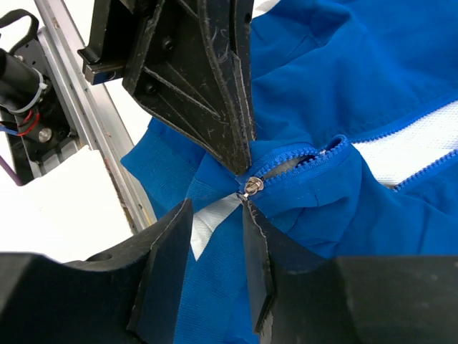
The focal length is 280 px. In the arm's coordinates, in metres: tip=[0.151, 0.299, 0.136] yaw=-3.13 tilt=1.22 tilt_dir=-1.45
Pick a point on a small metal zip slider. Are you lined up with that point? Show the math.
Small metal zip slider: pixel (250, 186)
Spot straight below the gripper: (257, 232)
Offset right in the image ≈ 0.014 m (measured in the arm's xy plane; from this camera angle, the point appears left of the landing spot)
Offset up in the image ≈ 0.015 m
Image right, in the arm's axes = (cos(yaw), sin(yaw)) = (cos(-3.13), sin(-3.13)) = (-1.000, -0.012)
Image up, in the arm's axes = (-sin(yaw), cos(yaw)) = (0.012, -1.000)
Move = offset right × image right + offset up × image up = 0.014 × (-1.000, -0.012) + 0.015 × (0.012, -1.000) = (-0.014, -0.015) m
Target = tip + move = (0.151, 0.299) + (-0.014, -0.015) = (0.137, 0.284) m
Distance to move = √((-0.014)² + (-0.015)²) = 0.021 m
Lined up (within 0.02 m)? 0.021 ≥ 0.02, so no
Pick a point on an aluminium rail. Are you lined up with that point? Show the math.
Aluminium rail: pixel (92, 129)
Spot straight below the gripper: (257, 232)
Offset right in the image ≈ -0.211 m
Offset up in the image ≈ 0.136 m
Image right, in the arm's axes = (cos(yaw), sin(yaw)) = (cos(-3.13), sin(-3.13)) = (-1.000, -0.012)
Image up, in the arm's axes = (-sin(yaw), cos(yaw)) = (0.012, -1.000)
Move = offset right × image right + offset up × image up = -0.211 × (-1.000, -0.012) + 0.136 × (0.012, -1.000) = (0.213, -0.133) m
Target = tip + move = (0.151, 0.299) + (0.213, -0.133) = (0.364, 0.166) m
Distance to move = √(0.213² + (-0.133)²) = 0.251 m
Lined up (within 0.02 m)? 0.251 ≥ 0.02, so no
